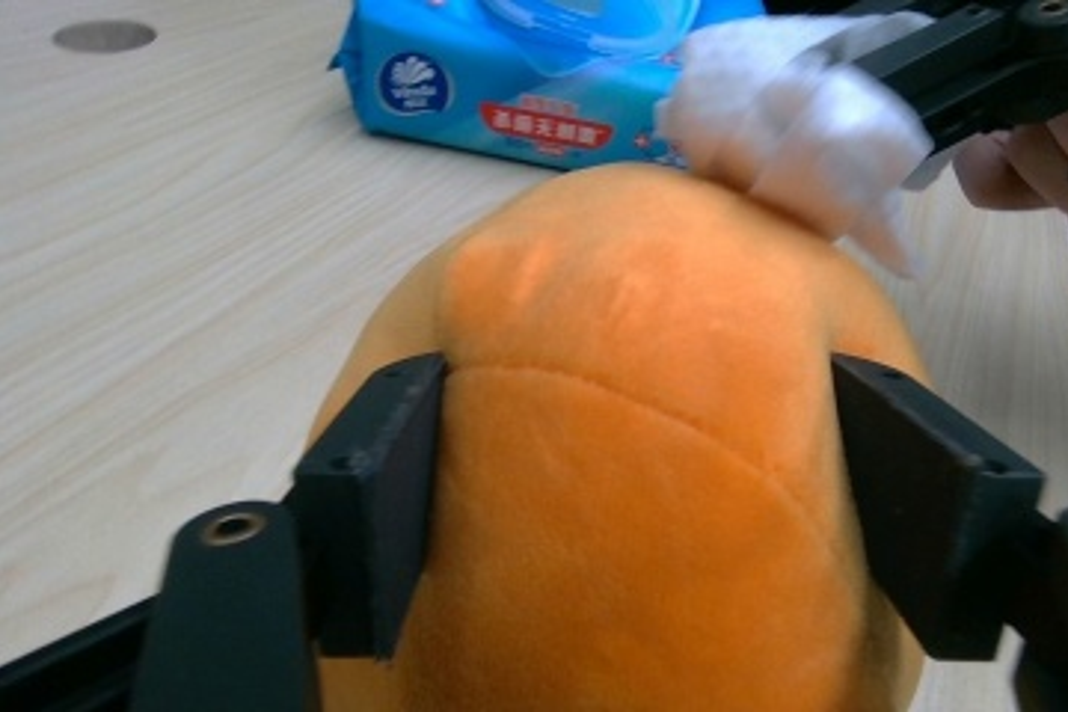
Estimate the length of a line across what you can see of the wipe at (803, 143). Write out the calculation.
Physical size ≈ 4.2 cm
Endpoints: (671, 143), (930, 143)
Size in pixels = 930 - 671 = 259 px
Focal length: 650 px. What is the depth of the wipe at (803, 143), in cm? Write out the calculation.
Depth = focal length × physical size / size in pixels = 650 × 4.2 / 259 = 10.5 cm
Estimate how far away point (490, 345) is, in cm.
8.4
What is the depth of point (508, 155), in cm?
30.5
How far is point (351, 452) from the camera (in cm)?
6.6
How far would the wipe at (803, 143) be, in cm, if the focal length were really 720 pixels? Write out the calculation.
Depth = focal length × physical size / size in pixels = 720 × 4.2 / 259 = 11.7 cm
